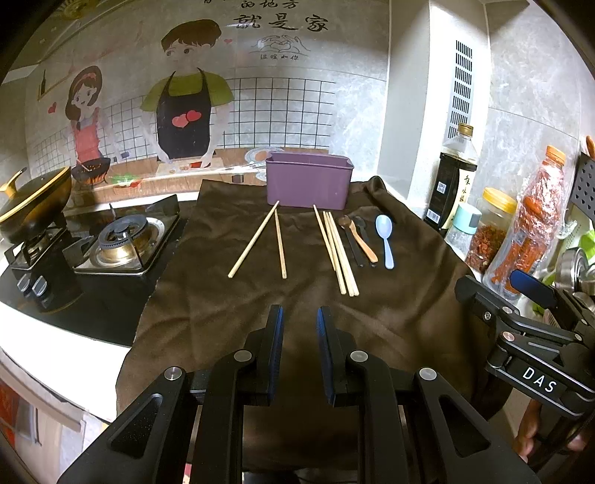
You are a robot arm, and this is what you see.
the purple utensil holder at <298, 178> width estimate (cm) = 18
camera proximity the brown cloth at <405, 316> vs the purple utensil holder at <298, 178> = brown cloth
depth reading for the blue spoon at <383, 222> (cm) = 45
